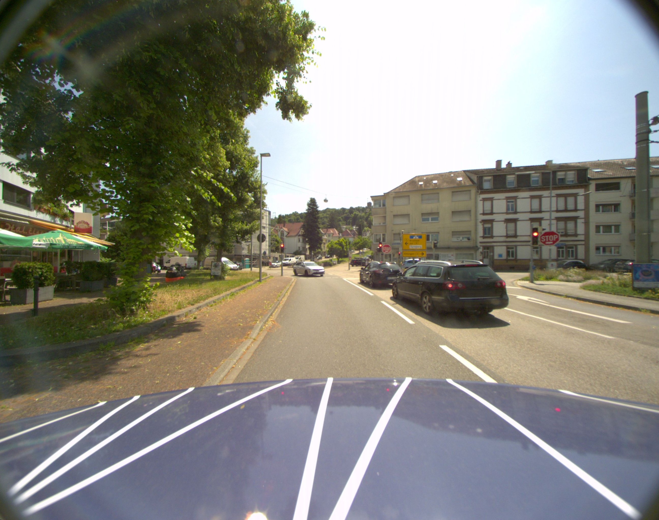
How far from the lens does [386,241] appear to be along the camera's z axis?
38006 mm

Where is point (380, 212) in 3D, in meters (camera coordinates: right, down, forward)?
(8.30, -8.31, 38.17)

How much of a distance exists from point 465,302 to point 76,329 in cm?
824

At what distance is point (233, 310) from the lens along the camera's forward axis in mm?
7331

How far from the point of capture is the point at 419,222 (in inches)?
1403

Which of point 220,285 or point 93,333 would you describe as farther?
point 220,285

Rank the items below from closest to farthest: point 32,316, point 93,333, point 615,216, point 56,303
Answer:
point 93,333 < point 32,316 < point 56,303 < point 615,216

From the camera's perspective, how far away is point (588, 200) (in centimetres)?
3065

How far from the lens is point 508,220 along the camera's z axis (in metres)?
32.3

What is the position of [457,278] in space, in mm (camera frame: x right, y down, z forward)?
(3071, 394, 5615)

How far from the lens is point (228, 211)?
15.2 metres

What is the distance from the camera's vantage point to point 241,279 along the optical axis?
1513cm

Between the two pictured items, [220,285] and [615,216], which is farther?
[615,216]

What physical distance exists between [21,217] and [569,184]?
5233cm

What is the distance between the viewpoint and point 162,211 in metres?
5.72

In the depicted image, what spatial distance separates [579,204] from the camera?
30.8 metres

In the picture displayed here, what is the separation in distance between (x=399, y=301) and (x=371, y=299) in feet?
3.81

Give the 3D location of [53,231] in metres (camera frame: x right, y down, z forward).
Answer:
(-15.65, -1.76, 13.05)

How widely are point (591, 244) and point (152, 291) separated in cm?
4624

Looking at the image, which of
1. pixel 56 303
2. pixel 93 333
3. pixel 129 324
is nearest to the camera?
pixel 93 333

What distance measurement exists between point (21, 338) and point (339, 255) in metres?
59.7

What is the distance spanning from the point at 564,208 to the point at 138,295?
45096 mm

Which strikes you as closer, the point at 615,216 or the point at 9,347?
the point at 9,347
